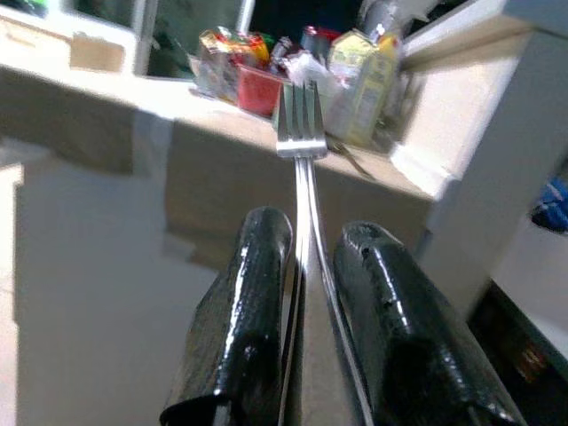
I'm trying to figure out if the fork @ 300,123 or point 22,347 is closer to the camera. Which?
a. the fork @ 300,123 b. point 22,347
a
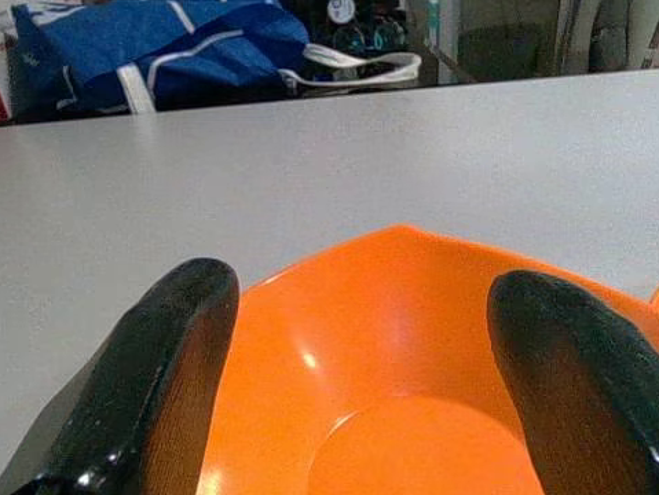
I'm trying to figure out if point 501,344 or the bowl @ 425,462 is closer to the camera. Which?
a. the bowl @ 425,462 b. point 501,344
b
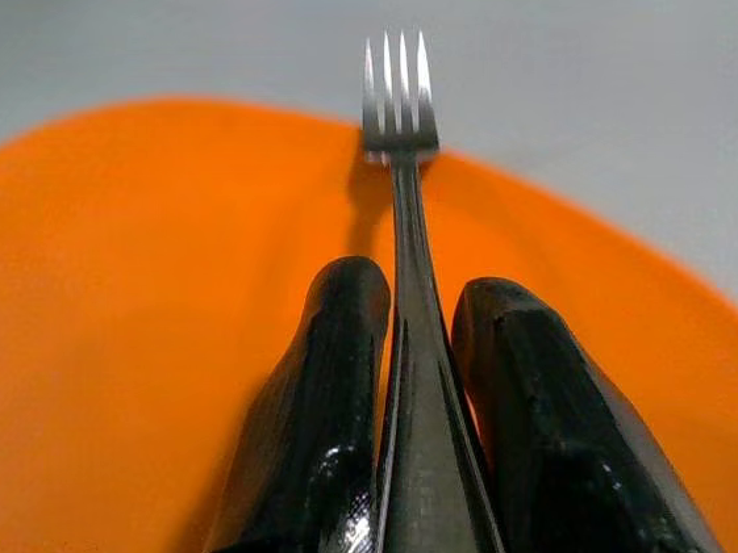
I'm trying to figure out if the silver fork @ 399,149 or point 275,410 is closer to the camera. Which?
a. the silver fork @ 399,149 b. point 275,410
b
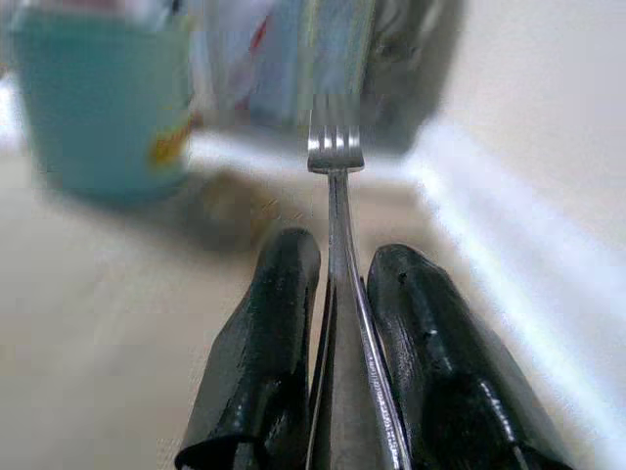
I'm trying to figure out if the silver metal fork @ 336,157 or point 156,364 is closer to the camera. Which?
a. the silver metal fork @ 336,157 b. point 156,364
b
